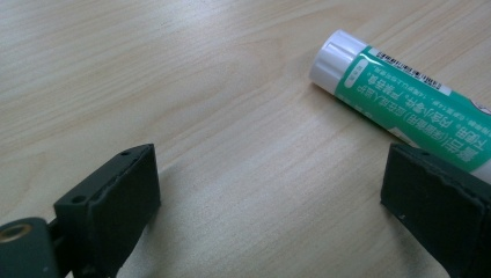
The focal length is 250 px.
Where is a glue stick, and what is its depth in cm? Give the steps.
Pixel: (426, 114)
Edges: (395, 135), (427, 76)
Apparent size = √((427 - 395)² + (135 - 76)²) = 67 px
Physical size ≈ 2.7 cm
Distance = focal length · physical size / apparent size = 250 · 2.7 / 67 = 10.1 cm
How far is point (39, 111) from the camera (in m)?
0.123
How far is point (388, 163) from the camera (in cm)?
8.5
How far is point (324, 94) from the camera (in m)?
0.128
